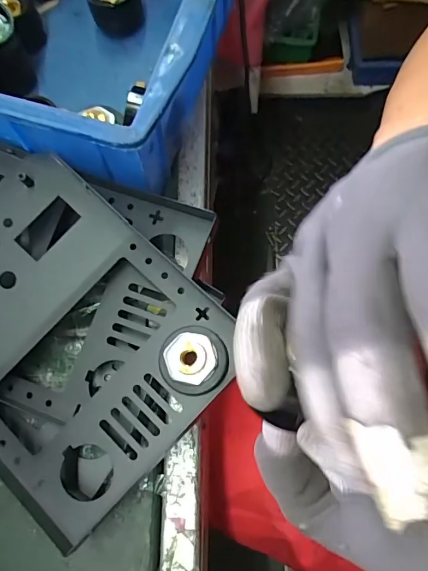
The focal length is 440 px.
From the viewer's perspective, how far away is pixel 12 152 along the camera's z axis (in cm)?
30.5

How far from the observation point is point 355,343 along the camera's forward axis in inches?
4.38

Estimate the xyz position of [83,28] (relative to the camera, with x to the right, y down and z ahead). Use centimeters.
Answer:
(-10.2, -19.9, 37.6)

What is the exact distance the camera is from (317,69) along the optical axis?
1.19 meters

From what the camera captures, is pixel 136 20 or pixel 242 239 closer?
pixel 136 20

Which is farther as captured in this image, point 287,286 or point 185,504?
point 185,504

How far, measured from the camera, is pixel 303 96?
47.29 inches

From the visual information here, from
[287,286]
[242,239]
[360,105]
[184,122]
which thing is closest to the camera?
[287,286]

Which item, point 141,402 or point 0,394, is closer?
point 141,402

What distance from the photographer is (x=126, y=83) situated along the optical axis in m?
0.35

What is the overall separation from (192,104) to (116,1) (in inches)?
3.59

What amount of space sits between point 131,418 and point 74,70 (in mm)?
272

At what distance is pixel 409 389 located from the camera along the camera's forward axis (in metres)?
0.10

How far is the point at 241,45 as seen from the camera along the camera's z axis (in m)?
0.69

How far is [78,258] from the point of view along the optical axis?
0.27 m

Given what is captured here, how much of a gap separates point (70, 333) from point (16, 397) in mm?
53

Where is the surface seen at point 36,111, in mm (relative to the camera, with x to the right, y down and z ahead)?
(-94, -90, 249)

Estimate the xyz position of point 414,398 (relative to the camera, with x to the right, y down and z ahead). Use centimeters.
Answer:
(4.9, 2.8, 10.3)

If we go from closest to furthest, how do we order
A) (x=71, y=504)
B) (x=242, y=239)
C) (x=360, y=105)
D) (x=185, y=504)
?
(x=71, y=504), (x=185, y=504), (x=242, y=239), (x=360, y=105)

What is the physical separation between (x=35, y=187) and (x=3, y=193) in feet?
0.07

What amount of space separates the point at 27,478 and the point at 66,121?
19.7 cm

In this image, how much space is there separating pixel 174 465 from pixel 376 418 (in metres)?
0.19

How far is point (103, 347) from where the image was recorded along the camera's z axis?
270 mm
